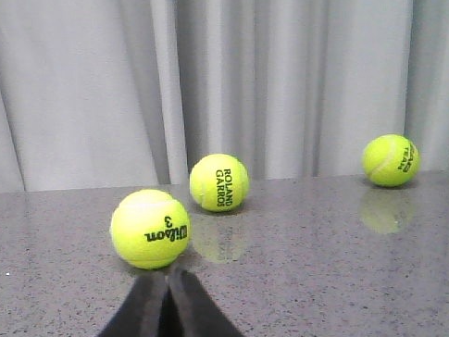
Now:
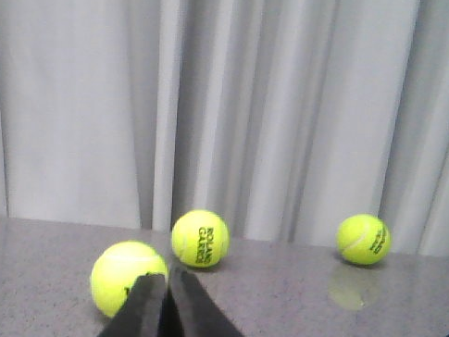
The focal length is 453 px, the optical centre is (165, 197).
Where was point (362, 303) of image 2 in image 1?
[396, 221]
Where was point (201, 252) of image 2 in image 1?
[221, 194]
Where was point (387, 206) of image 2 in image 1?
[412, 124]
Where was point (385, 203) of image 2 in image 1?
[410, 121]
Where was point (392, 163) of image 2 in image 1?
[413, 76]
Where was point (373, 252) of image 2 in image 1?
[402, 171]
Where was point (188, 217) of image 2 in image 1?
[204, 161]
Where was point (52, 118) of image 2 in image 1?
[52, 84]
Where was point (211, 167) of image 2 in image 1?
[222, 110]
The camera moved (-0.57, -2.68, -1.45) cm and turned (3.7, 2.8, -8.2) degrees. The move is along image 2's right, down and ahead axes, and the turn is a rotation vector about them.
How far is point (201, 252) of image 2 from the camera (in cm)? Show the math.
Match in image 1: (221, 194)
Lens distortion: small
Corrected for the turn = (221, 194) rotated by (-3.7, -2.8, 8.2) degrees = (197, 230)
Disparity in y = 230 - 252 = -22 px
Pixels from centre = 230 - 197 = 33 px
Depth = (focal length * move down - pixels from centre * move ahead) / disparity = (453 * (-2.68) - 33 * (-1.45)) / (-22) = (-1214.04 - (-47.85)) / (-22) = -1166.19 / (-22) = 53.0 cm
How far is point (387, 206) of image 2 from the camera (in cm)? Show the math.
Match in image 1: (412, 124)
Lens distortion: small
Corrected for the turn = (412, 124) rotated by (-3.7, -2.8, 8.2) degrees = (388, 188)
Disparity in y = 188 - 206 = -18 px
Pixels from centre = 188 - 197 = -9 px
Depth = (focal length * move down - pixels from centre * move ahead) / disparity = (453 * (-2.68) - (-9) * (-1.45)) / (-18) = (-1214.04 - 13.05) / (-18) = -1227.09 / (-18) = 68.2 cm
